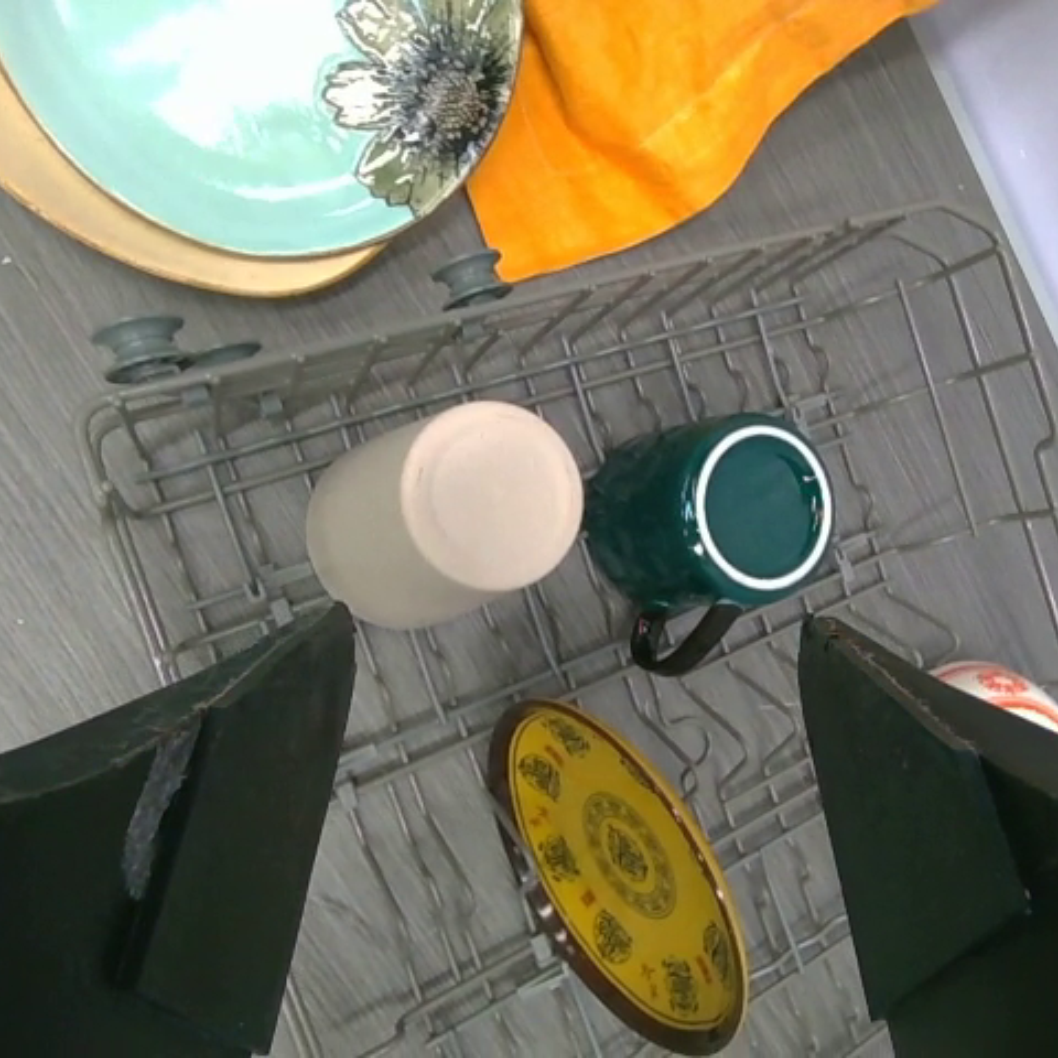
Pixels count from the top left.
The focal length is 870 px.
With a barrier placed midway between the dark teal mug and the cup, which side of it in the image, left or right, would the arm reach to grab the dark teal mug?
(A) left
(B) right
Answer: (B) right
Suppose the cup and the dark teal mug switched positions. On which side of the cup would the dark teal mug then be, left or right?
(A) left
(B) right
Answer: (A) left
